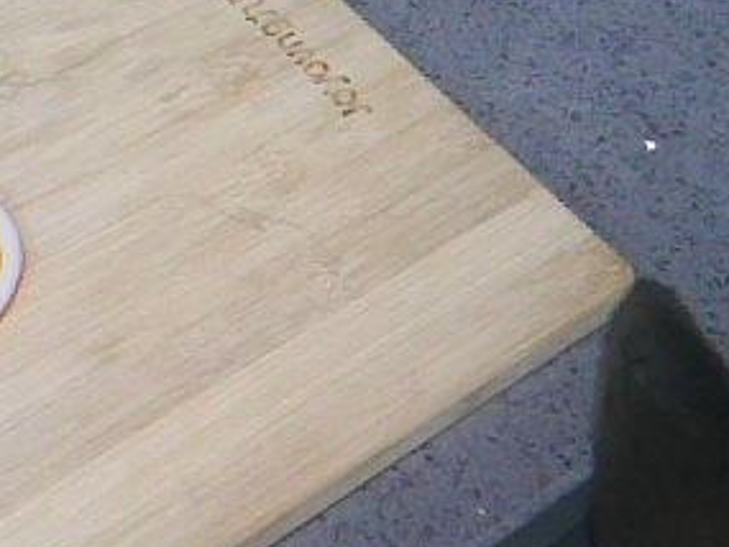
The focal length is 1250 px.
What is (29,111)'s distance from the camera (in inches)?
13.92

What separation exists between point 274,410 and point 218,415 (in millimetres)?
14

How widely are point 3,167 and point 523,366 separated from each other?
5.90 inches

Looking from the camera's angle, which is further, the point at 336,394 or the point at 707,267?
the point at 707,267

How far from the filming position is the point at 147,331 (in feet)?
1.040

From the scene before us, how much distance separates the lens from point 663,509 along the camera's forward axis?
9.9cm

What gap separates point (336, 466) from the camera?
11.91 inches

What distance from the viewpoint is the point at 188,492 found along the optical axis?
0.969 ft

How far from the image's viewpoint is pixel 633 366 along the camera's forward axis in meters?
0.103

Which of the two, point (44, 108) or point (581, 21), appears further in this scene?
point (581, 21)

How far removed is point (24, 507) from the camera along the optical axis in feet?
0.945

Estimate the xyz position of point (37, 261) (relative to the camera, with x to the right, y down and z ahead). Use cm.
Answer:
(-8.6, -0.3, 32.5)

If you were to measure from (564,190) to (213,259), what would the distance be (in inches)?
4.19

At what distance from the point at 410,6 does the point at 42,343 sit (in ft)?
0.570

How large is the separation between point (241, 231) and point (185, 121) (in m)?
0.042

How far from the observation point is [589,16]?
413 mm

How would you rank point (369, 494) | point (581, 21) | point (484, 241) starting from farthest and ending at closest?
point (581, 21) → point (484, 241) → point (369, 494)

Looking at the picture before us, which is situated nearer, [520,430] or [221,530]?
[221,530]

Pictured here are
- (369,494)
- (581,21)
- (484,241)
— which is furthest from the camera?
(581,21)

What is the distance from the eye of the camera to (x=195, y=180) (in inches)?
13.55

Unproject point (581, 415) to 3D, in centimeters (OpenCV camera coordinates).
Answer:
(5.4, 3.5, 33.0)

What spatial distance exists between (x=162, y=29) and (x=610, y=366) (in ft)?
0.953

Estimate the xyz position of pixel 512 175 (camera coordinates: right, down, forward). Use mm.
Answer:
(41, -27, 352)
